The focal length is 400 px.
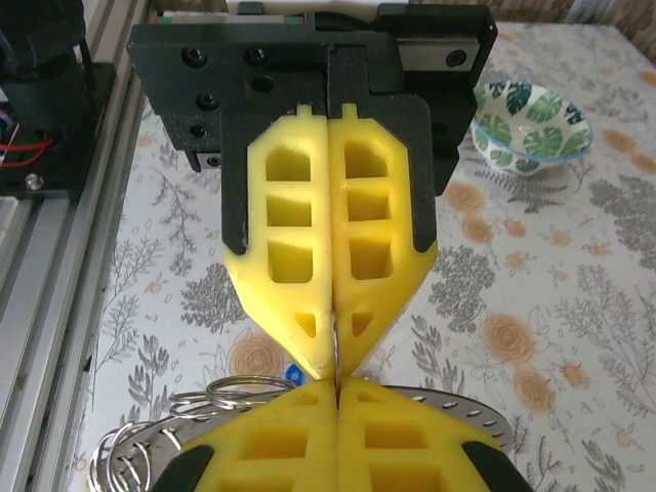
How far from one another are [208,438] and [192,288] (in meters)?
0.264

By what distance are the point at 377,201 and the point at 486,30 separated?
6.0 centimetres

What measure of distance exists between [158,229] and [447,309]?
0.827ft

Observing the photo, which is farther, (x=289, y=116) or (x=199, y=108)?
(x=199, y=108)

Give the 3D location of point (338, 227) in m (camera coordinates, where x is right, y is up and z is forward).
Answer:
(0.002, 0.004, 0.094)

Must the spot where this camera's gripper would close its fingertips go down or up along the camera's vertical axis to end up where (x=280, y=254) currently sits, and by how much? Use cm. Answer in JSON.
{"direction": "up", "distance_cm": 3.3}

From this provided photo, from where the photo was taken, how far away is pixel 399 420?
71 millimetres

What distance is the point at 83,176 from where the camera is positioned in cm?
36.0

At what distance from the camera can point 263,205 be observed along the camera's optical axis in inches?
3.66

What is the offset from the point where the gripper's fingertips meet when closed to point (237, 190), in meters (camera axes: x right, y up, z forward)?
(-0.023, 0.049, 0.001)

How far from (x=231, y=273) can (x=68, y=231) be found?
31.4cm

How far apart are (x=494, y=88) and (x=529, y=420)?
0.326 m

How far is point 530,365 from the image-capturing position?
30.4 cm

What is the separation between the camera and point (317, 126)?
96 mm

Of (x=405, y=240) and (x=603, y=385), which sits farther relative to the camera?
(x=603, y=385)

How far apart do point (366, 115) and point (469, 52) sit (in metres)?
0.043

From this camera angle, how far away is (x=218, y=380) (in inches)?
10.20

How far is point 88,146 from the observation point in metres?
0.378

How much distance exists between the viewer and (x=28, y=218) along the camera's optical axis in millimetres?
336

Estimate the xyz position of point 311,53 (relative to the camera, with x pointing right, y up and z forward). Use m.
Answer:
(-0.005, 0.050, 0.103)

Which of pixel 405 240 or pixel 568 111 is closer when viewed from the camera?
pixel 405 240

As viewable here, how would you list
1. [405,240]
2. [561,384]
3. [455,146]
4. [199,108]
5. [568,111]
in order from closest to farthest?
[405,240]
[199,108]
[455,146]
[561,384]
[568,111]

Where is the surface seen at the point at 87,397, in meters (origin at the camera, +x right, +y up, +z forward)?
(-0.161, -0.100, 0.262)

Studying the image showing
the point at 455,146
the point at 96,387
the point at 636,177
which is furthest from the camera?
the point at 636,177

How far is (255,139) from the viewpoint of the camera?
0.096 meters

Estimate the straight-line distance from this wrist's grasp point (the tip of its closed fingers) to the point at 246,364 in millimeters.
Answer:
207

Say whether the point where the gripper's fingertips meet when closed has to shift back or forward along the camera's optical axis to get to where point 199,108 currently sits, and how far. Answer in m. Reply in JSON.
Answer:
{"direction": "forward", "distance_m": 0.024}
